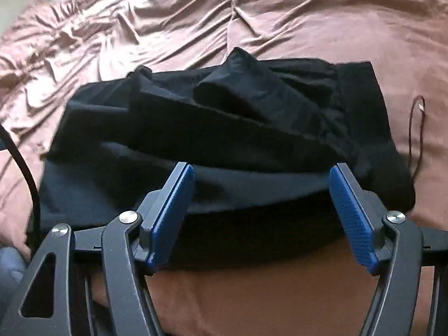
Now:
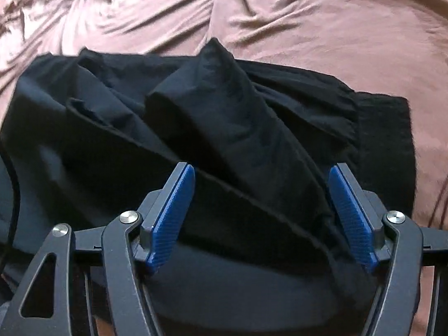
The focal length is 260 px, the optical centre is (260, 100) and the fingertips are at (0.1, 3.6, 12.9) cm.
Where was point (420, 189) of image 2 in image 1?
[395, 120]
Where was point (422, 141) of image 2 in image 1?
[391, 91]
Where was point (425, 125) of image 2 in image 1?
[392, 82]
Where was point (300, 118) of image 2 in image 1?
[302, 82]
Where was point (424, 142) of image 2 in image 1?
[393, 92]
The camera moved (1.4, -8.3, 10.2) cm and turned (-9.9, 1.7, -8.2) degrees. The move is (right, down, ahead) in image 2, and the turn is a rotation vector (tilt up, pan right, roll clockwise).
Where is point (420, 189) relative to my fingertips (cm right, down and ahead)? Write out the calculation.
In image 1: (395, 120)
Lens distortion: too large to triangulate
Estimated depth ≈ 20.4 cm
Right of the camera ≈ 15.4 cm
Down from the camera ≈ 8.6 cm
From the fingertips = (right, down, depth) - fingertips = (15.4, 8.6, 20.4) - (0.1, 3.6, 12.9) = (15.3, 5.0, 7.5) cm
Would the fingertips close on that exact spot? no
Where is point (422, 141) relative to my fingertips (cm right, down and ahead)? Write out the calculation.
In image 1: (391, 91)
Lens distortion: significant, but it mostly cancels in the depth
Corrected for the turn = (391, 91) rotated by (9.9, -1.7, 8.2) degrees = (386, 64)
Disparity in y = 64 - 141 = -77 px
Pixels from centre = 64 - 100 = -36 px
Depth = (focal length · move down - pixels from centre · move ahead) / disparity = (260 · (-8.3) - (-36) · 10.2) / (-77) = (-2158 - (-367.2)) / (-77) = -1790.8 / (-77) = 23.3 cm
Right of the camera ≈ 17.1 cm
Down from the camera ≈ 4.2 cm
From the fingertips = (right, down, depth) - fingertips = (17.1, 4.2, 23.3) - (0.1, 3.6, 12.9) = (17.0, 0.6, 10.4) cm
Would the fingertips close on that exact spot? no
